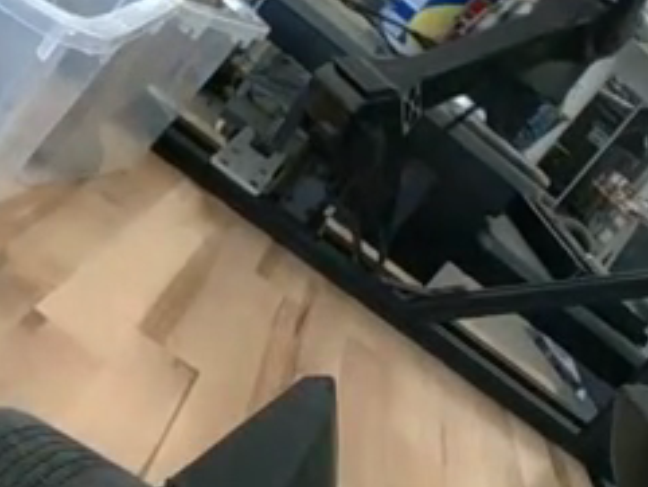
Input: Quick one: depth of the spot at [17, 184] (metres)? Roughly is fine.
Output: 0.47 metres.
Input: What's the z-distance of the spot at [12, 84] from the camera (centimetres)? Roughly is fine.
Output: 30 centimetres.
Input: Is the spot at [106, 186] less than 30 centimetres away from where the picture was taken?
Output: No.
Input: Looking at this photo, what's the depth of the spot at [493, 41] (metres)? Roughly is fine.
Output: 0.75 metres.
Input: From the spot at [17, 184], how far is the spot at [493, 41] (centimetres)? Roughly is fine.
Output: 44 centimetres.
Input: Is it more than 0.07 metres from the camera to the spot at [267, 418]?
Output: Yes.
